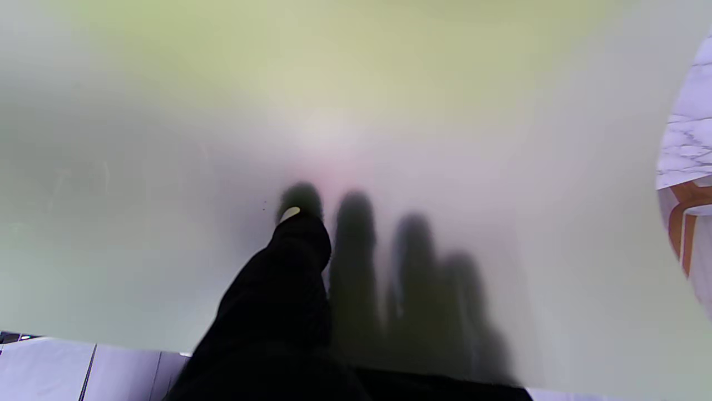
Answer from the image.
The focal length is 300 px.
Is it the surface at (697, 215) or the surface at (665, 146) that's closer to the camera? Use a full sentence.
Of the surface at (697, 215) and the surface at (665, 146), the one in front from the camera's view is the surface at (665, 146).
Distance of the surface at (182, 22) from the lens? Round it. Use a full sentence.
From the lens, the surface at (182, 22) is about 11 cm away.
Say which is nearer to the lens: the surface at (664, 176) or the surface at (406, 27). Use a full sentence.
When the surface at (664, 176) and the surface at (406, 27) are compared by distance to the camera, the closer is the surface at (406, 27).
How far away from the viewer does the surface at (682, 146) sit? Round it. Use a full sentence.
The distance between the lens and the surface at (682, 146) is 26 cm.
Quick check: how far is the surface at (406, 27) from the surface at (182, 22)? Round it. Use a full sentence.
The distance of the surface at (406, 27) from the surface at (182, 22) is about 8 cm.
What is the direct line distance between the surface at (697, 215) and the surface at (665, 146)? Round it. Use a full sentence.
The distance from the surface at (697, 215) to the surface at (665, 146) is 22 cm.
